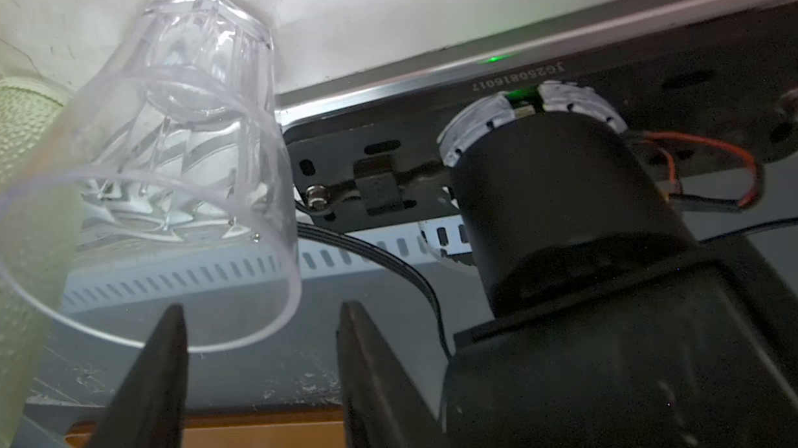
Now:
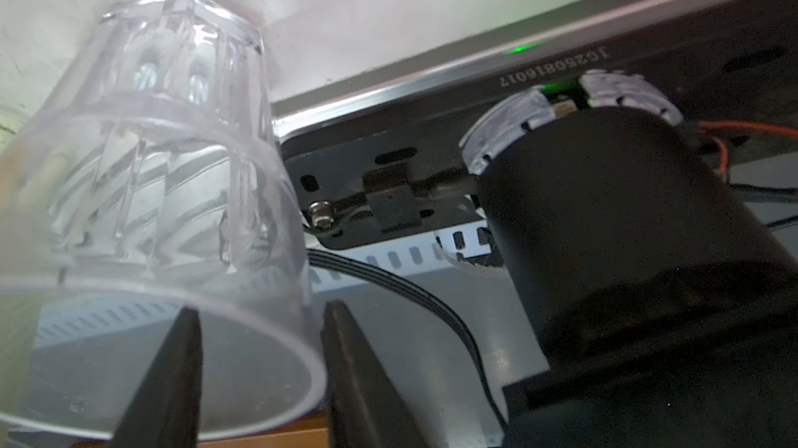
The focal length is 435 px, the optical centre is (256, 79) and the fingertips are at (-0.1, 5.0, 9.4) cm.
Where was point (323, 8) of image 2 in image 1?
[323, 15]
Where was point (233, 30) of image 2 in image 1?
[249, 28]
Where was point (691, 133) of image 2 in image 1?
[638, 142]
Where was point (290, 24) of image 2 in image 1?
[296, 27]
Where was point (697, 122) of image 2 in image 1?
[642, 132]
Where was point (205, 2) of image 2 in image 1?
[227, 4]
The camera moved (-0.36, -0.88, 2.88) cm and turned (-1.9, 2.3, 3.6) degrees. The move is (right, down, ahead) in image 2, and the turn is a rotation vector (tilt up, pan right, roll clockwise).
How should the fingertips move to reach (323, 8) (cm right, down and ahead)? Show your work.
Same point in image 1: (323, 15)
Lens distortion: small
Without the rotation = (323, 15) rotated by (1.9, -2.3, -3.6) degrees = (301, -3)
Parallax in x = 301 - 323 = -22 px
Pixels from centre = 301 - 256 = 45 px
Depth = (focal length * move right - pixels from centre * move ahead) / parallax = (435 * (-0.36) - 45 * 2.88) / (-22) = (-156.6 - 129.6) / (-22) = -286.2 / (-22) = 13.0 cm
Right of the camera = (x - centre x) * depth / focal length = (323 - 256) * 13.0 / 435 = 2.0 cm
Down from the camera = (y - centre y) * depth / focal length = (8 - 79) * 13.0 / 435 = -2.1 cm
From the fingertips = (right, down, depth) - fingertips = (2.0, -2.1, 13.0) - (-0.1, 5.0, 9.4) = (2.1, -7.1, 3.6) cm
Between the fingers? no
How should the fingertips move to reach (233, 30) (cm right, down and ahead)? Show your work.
Same point in image 1: (249, 28)
Lens distortion: small, but non-square pixels can throw off triangulation
Estimated depth ≈ 13.4 cm
Right of the camera = (x - centre x) * depth / focal length = (233 - 256) * 13.4 / 435 = -0.7 cm
Down from the camera = (y - centre y) * depth / focal length = (30 - 79) * 13.4 / 435 = -1.5 cm
From the fingertips = (right, down, depth) - fingertips = (-0.7, -1.5, 13.4) - (-0.1, 5.0, 9.4) = (-0.6, -6.5, 4.0) cm
Between the fingers? no
